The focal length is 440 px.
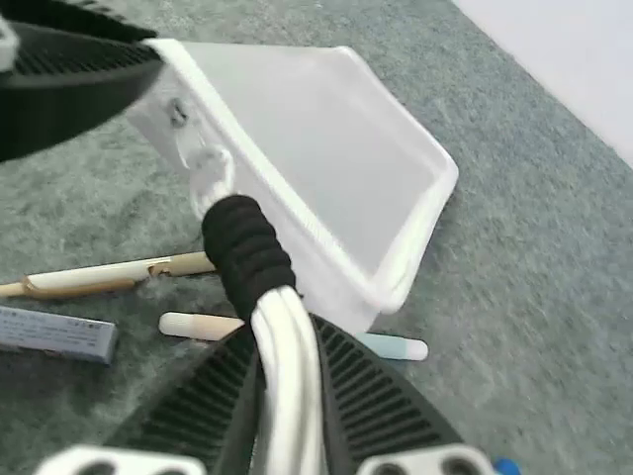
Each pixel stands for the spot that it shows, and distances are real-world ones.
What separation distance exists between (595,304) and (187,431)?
311 millimetres

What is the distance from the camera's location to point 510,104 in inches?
15.06

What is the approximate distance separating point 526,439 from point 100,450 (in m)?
0.240

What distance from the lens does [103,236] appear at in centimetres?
23.3

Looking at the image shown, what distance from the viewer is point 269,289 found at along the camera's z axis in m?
0.119

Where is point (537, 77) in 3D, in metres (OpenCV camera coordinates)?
(0.187, -0.142, 0.396)

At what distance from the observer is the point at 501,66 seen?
1.311 ft

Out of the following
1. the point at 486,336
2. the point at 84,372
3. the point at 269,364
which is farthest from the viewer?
the point at 486,336

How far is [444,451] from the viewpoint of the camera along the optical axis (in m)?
0.076

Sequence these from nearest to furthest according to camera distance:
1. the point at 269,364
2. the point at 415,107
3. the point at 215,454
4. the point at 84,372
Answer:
1. the point at 215,454
2. the point at 269,364
3. the point at 84,372
4. the point at 415,107

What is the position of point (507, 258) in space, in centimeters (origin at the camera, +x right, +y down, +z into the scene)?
(12.5, 1.4, 30.6)

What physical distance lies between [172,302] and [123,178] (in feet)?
0.260

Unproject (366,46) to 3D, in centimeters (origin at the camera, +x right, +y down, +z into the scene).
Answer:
(3.3, -15.7, 36.5)

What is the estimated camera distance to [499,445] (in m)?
0.240

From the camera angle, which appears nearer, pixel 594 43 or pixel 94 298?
pixel 94 298

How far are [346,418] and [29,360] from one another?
6.85 inches

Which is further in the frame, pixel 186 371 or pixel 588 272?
pixel 588 272

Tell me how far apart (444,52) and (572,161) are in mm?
142

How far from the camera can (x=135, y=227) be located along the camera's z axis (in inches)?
9.41

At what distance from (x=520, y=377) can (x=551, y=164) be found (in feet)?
0.616

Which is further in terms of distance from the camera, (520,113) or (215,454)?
(520,113)

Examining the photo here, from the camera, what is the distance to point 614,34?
343 mm

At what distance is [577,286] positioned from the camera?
31.3 centimetres
